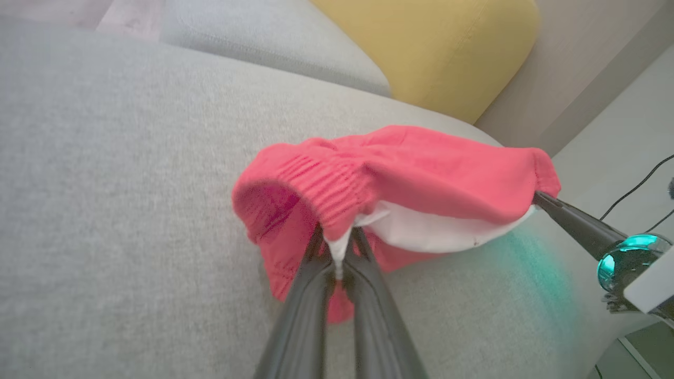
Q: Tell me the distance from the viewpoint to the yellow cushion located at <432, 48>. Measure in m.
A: 0.678m.
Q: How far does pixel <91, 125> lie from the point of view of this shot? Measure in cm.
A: 16.0cm.
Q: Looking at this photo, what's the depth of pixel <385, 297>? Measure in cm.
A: 6.8cm.
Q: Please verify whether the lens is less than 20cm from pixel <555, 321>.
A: No.
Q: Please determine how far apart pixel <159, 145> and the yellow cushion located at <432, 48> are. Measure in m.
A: 0.732m.
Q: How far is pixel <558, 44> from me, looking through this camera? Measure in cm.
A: 69.9cm.
